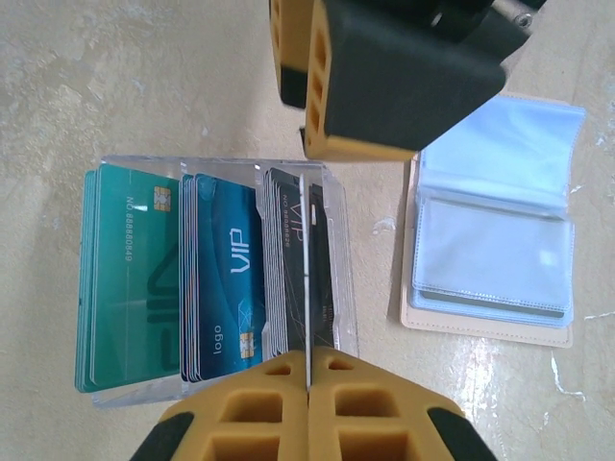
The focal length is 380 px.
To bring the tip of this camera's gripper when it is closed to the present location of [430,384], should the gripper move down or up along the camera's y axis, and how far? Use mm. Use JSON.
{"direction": "down", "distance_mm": 56}

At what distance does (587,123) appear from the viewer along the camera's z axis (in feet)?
0.829

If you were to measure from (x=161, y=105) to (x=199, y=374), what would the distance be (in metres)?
0.166

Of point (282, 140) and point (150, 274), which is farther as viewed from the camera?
point (282, 140)

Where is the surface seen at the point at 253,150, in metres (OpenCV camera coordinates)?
(-0.031, -0.048, 0.232)

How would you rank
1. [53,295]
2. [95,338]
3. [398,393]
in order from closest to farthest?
[398,393] < [95,338] < [53,295]

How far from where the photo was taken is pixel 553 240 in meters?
0.224

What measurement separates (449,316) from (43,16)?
31.5 centimetres

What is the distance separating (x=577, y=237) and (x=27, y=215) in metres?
0.336

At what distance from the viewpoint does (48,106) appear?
0.227m

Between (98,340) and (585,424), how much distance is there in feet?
0.863

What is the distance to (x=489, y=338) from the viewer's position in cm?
22.1

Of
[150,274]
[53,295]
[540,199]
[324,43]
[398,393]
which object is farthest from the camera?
[540,199]

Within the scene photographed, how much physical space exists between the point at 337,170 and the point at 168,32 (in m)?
0.144

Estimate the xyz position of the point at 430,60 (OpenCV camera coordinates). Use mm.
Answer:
(33, -44, 97)

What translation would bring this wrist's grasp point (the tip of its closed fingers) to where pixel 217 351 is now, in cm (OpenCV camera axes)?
(-3.7, 1.8, 6.3)

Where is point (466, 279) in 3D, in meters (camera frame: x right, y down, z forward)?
(0.095, 0.030, 0.216)

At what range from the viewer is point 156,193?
167 mm

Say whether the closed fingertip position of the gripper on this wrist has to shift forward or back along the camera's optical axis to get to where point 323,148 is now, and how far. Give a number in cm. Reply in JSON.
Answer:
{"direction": "forward", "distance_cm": 2.6}

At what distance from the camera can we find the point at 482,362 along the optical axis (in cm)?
21.8

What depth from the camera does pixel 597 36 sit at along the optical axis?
0.267m

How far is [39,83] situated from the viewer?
23.0 cm

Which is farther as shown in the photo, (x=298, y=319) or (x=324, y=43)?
(x=298, y=319)

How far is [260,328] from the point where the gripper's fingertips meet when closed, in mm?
87

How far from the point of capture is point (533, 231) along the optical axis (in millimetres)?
227

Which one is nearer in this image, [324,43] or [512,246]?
[324,43]

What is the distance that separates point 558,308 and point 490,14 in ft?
0.620
